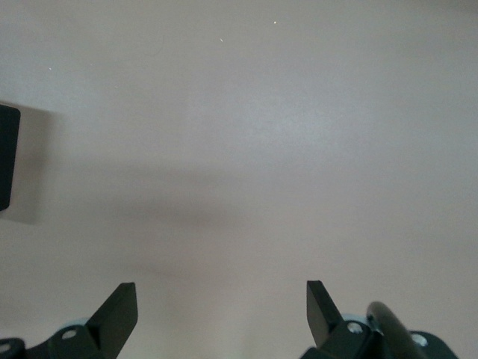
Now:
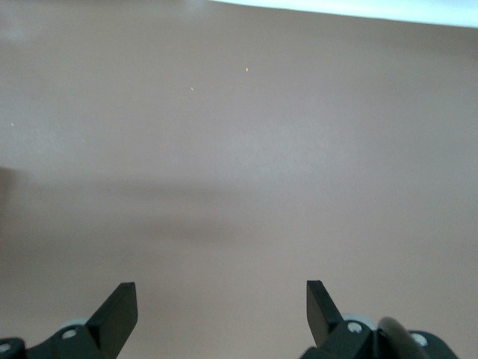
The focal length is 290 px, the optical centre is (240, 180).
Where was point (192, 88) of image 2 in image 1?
[221, 39]
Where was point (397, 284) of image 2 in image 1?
[404, 235]
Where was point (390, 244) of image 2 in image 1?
[401, 198]
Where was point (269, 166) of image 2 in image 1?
[292, 118]
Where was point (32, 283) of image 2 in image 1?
[69, 219]
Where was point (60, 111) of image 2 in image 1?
[94, 58]
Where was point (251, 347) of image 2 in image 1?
[266, 285]
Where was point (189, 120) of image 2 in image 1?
[217, 71]
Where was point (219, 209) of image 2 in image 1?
[242, 158]
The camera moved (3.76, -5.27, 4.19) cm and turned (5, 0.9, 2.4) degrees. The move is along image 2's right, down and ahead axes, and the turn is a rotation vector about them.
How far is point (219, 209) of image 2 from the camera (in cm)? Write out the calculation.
Same point in image 1: (242, 158)
Lens distortion: small
Corrected for the turn = (242, 158) rotated by (-5, -0.9, -2.4) degrees = (237, 183)
Shift in y = 183 − 209 = -26 px
Pixels from centre = 183 − 180 = 3 px
Depth = (focal length × move down − pixels from centre × move ahead) ÷ shift = (290 × (-5.27) − 3 × 4.19) ÷ (-26) = (-1528.3 − 12.57) ÷ (-26) = -1540.87 ÷ (-26) = 59.3 cm
